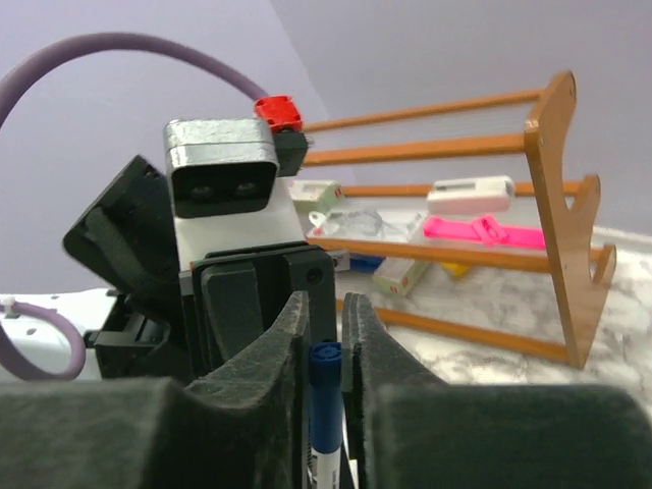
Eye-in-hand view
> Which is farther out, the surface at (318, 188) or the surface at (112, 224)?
The surface at (318, 188)
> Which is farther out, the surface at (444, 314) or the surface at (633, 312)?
The surface at (444, 314)
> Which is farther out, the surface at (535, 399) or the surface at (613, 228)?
The surface at (613, 228)
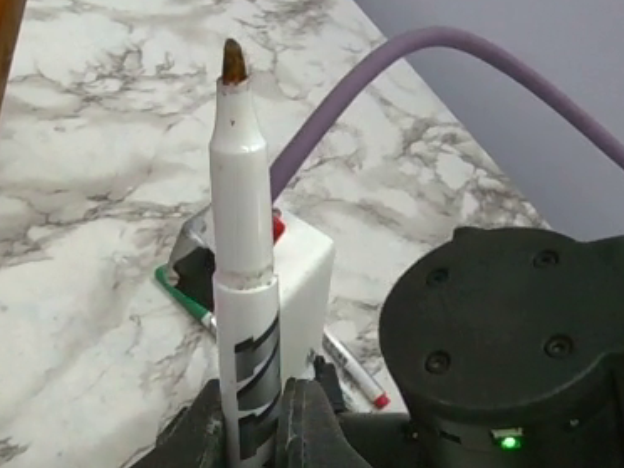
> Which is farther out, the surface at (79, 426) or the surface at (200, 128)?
The surface at (200, 128)
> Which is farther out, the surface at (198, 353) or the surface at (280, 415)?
The surface at (198, 353)
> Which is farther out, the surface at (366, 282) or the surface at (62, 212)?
The surface at (366, 282)
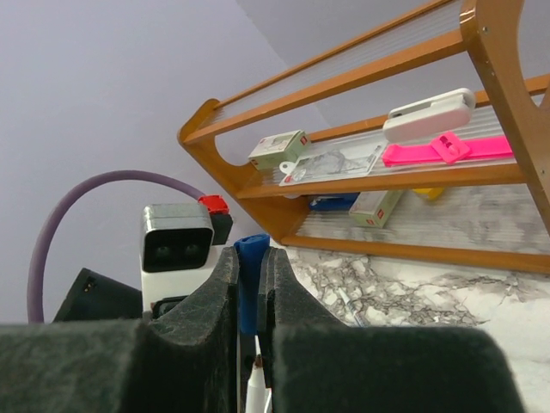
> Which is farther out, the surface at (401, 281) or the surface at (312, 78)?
The surface at (401, 281)
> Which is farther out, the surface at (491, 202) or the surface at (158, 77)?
The surface at (158, 77)
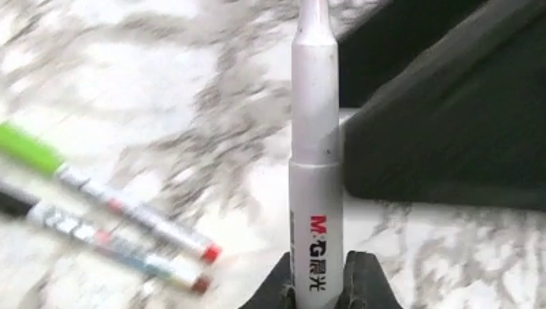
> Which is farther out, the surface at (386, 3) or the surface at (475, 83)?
The surface at (386, 3)
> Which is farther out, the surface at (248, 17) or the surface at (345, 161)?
The surface at (248, 17)
